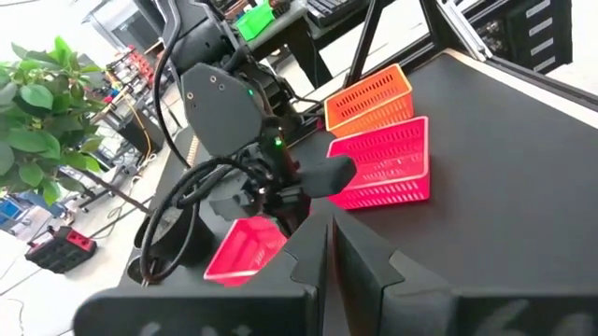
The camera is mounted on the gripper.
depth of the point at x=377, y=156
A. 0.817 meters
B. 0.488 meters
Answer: B
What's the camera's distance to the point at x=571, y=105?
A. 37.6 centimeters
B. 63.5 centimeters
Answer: A
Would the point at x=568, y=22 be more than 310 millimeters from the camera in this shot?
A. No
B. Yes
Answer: B
